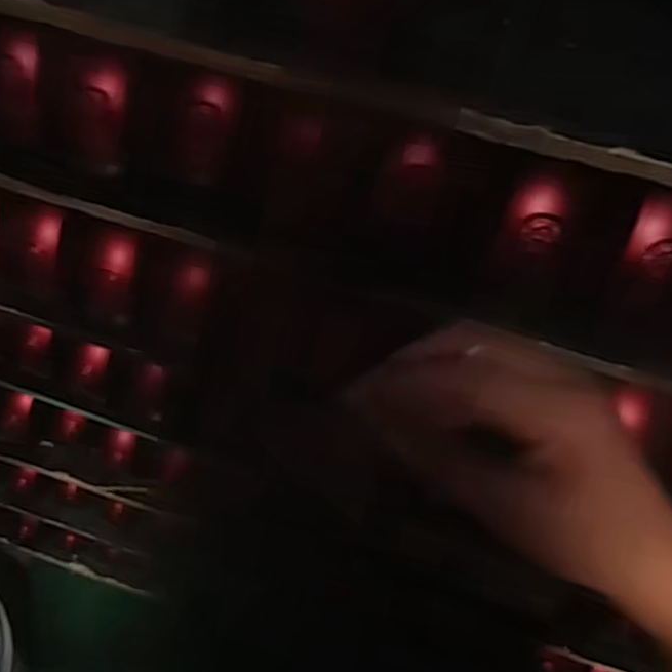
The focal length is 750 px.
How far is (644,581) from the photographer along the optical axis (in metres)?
0.299

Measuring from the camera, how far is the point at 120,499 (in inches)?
40.98

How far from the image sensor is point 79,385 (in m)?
0.846

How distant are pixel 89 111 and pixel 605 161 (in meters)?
0.349

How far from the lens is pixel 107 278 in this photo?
2.304ft

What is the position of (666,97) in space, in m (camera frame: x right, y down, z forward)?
(0.191, -0.140, 0.520)

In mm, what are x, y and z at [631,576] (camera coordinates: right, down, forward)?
(106, 91, 298)

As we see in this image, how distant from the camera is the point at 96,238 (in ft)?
2.247

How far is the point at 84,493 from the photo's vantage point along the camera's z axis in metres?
1.076

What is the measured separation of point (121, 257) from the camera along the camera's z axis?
69.4 centimetres

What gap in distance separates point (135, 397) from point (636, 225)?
54.2 centimetres

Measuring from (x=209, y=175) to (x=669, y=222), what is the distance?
1.102 feet

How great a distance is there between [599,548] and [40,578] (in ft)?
4.100

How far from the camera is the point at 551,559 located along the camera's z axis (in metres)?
0.303

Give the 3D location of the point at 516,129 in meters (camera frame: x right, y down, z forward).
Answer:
(0.100, -0.119, 0.489)

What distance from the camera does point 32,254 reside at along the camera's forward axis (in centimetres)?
68.6
